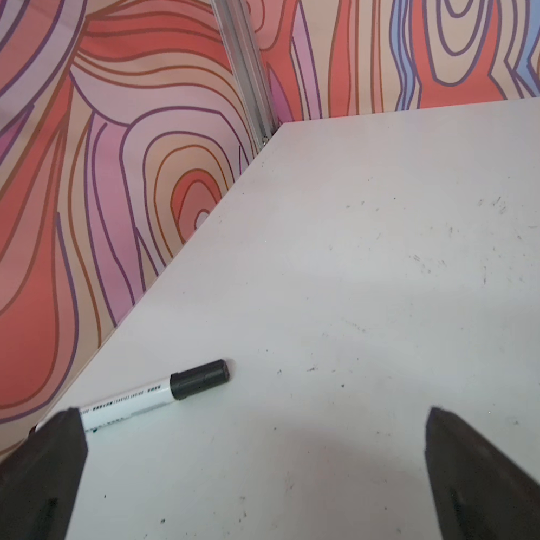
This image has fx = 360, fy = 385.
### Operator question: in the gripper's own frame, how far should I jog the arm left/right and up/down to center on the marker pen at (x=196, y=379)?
0.036 m left, then 0.107 m down.

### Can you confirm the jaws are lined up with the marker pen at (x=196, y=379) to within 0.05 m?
No.

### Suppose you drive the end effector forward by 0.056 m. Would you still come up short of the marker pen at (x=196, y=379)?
Yes.

